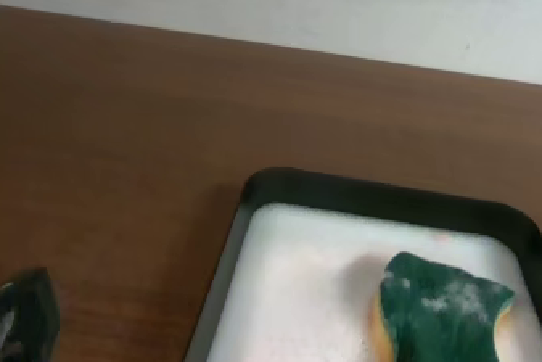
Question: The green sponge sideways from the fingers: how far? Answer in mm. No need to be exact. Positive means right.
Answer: 62

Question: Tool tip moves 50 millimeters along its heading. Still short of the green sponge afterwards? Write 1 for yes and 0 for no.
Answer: 1

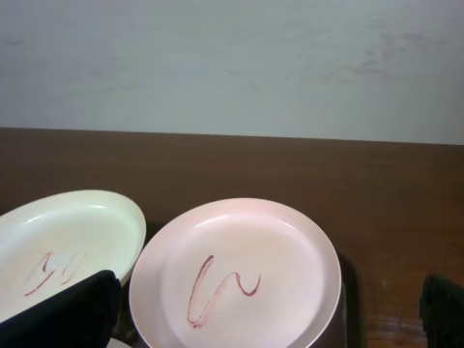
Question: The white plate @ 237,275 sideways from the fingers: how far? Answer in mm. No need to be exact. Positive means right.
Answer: -29

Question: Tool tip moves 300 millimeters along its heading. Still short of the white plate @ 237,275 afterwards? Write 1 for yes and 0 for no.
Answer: 0

